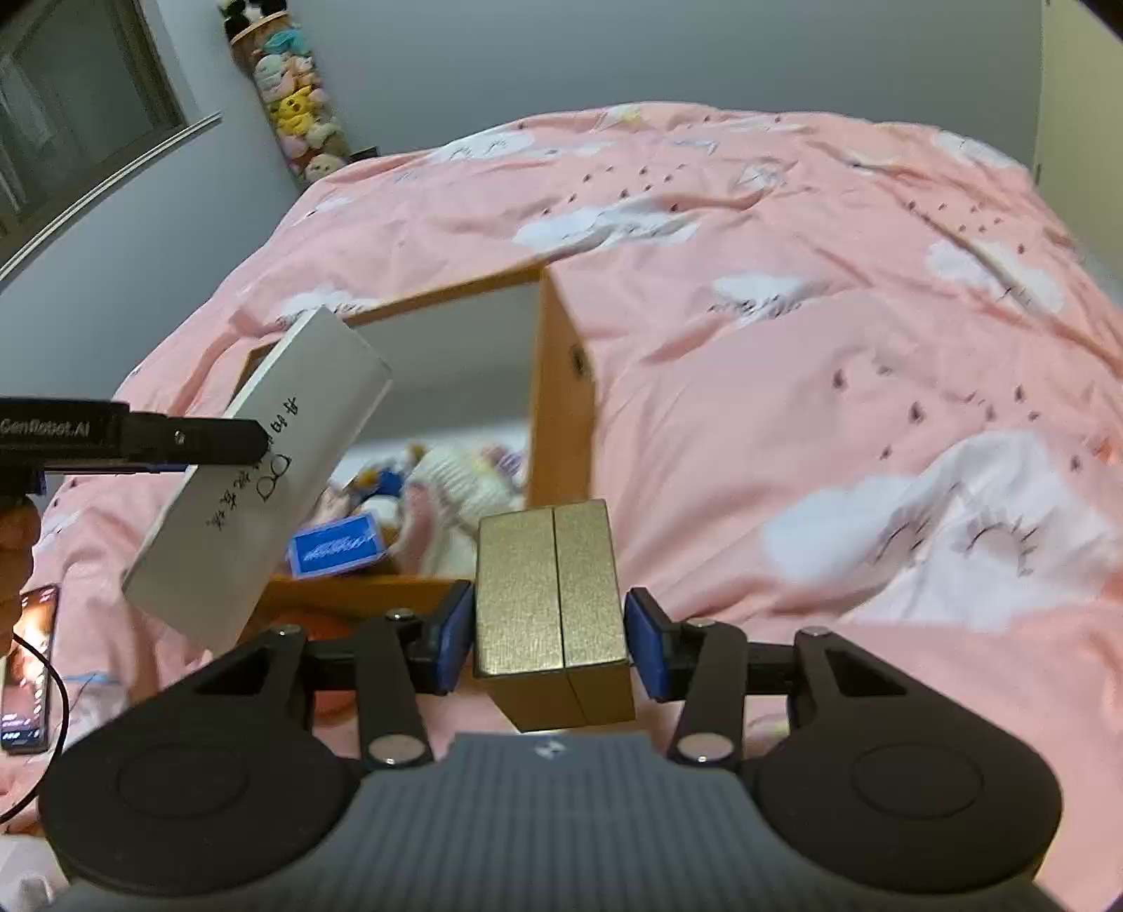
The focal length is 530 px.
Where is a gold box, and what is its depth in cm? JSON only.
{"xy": [552, 654], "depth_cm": 11.2}
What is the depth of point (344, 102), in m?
1.652
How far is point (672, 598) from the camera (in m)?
0.242
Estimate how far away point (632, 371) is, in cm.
43.2
